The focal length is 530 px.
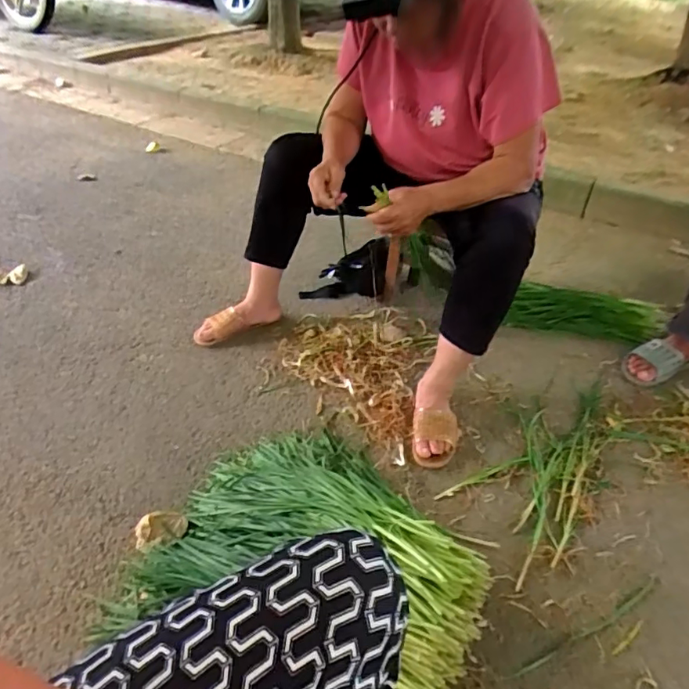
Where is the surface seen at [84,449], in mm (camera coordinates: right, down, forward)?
(-508, 205, 1032)

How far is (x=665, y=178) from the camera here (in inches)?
88.01

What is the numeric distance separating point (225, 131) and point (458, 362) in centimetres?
206.9

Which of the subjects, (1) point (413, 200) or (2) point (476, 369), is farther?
(2) point (476, 369)

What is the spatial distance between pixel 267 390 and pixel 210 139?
5.990 ft

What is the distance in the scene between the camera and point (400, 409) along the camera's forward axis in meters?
1.153

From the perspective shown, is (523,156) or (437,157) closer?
(523,156)

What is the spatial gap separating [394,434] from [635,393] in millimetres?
607

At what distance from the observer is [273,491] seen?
2.861ft

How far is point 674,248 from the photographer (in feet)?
6.170

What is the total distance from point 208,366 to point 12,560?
0.526m

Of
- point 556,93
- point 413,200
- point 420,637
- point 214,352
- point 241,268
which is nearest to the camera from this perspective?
point 420,637

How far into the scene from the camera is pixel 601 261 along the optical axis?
5.926 ft

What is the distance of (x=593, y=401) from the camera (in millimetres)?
1223

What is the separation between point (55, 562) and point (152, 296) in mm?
798

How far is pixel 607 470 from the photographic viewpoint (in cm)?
106.2

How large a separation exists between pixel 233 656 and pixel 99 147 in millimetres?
2624

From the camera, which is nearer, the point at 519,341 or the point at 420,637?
the point at 420,637

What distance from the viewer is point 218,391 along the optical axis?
1164mm

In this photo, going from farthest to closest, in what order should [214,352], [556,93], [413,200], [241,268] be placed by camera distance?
[241,268] > [214,352] > [556,93] > [413,200]

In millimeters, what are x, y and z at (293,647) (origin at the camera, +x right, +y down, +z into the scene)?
(-34, 198, 346)

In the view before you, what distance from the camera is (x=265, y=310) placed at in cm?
130.6

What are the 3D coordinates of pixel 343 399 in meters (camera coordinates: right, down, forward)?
(-0.003, 0.122, 1.172)
